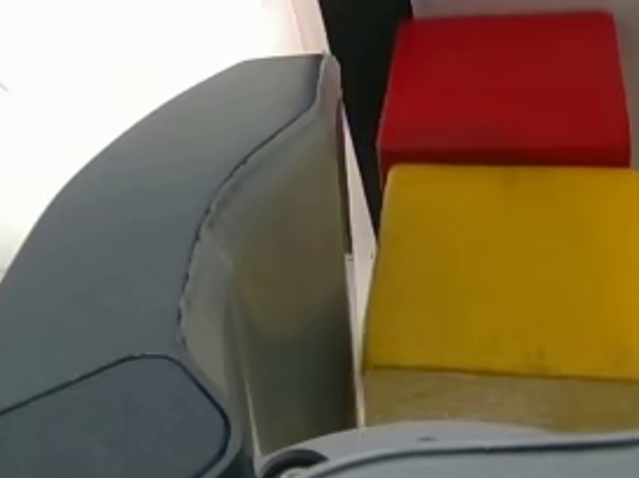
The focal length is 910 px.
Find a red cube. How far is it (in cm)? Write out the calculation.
Pixel: (488, 89)
Endpoints: (386, 96), (624, 89)
Size in pixels = sqrt((624 - 386)**2 + (96 - 89)**2) = 238 px
True size ~ 4.0 cm
Distance from the camera = focal length * true size / size in pixels = 910 * 4.0 / 238 = 15.3 cm
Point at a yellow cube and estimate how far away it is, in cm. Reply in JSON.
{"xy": [514, 308], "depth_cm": 12.4}
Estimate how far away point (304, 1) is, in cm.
17.8
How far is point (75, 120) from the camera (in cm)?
20.8
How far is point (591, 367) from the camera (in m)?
0.12
